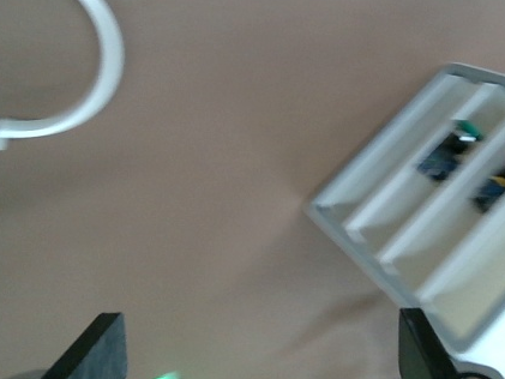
1. left/right + up/down from the gripper's centerline to the green-capped button at 454,148
Use inches. Reply in plain English.
In the wrist camera view, aligning the jaws with the green-capped button at 454,148 takes a move of 7.7 inches to the right and 1.0 inches up.
2. Does aligning the hand with the red-capped button at 504,178 involve moving right? (yes/no)
yes
3. Forward distance along the gripper's axis, fingertips to the green-capped button at 454,148? Use inches. Reply in plain English.
The gripper's remaining advance to be level with the green-capped button at 454,148 is 14.8 inches.
4. Range to the red-capped button at 504,178? Use inches. Reply in plain English.
The red-capped button at 504,178 has a depth from the camera of 20.0 inches.
